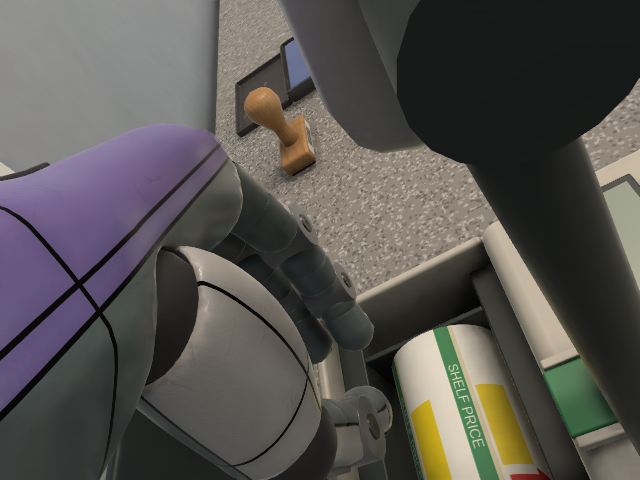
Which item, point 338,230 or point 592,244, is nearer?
point 592,244

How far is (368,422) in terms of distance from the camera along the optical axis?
0.478 ft

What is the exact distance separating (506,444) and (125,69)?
511mm

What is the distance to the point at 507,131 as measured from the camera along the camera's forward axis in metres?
0.056

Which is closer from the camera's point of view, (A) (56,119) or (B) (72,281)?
(B) (72,281)

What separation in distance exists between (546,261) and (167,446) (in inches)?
5.97

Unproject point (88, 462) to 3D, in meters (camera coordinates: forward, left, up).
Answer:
(0.069, 0.028, -0.027)

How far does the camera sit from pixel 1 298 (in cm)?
6.1

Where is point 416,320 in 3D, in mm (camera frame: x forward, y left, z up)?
(294, -50, -42)

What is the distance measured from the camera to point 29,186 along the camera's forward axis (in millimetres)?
79

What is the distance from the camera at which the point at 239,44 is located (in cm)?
77.8

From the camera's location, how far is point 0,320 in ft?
0.197

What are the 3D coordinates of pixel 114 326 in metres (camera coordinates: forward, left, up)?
(0.071, 0.026, -0.011)

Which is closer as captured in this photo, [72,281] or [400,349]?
[72,281]

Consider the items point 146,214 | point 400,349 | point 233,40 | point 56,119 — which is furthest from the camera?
point 233,40

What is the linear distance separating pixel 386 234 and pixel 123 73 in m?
0.333

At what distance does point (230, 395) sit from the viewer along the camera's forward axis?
9.2 centimetres

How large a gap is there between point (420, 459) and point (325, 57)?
7.85 inches

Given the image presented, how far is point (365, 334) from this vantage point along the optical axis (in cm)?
18.7

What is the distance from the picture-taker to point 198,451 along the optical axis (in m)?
0.102

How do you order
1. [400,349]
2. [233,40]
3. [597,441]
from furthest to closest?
[233,40] > [400,349] > [597,441]

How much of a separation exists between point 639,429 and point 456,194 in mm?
278
